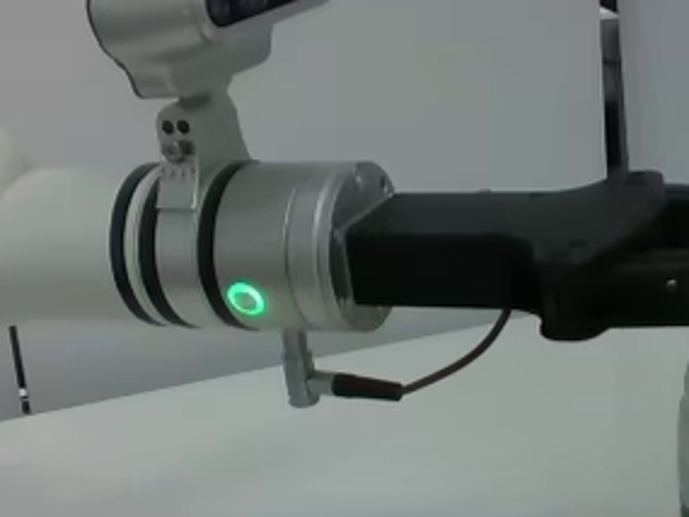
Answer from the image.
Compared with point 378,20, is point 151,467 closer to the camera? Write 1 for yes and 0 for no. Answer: 1
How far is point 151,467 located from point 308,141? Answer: 26cm
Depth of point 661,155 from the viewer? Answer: 97cm
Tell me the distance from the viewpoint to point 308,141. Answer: 94cm
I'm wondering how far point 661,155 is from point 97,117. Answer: 37cm
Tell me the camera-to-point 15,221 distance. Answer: 52cm
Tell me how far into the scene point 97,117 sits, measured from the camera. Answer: 90cm
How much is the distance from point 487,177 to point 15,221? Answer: 51cm
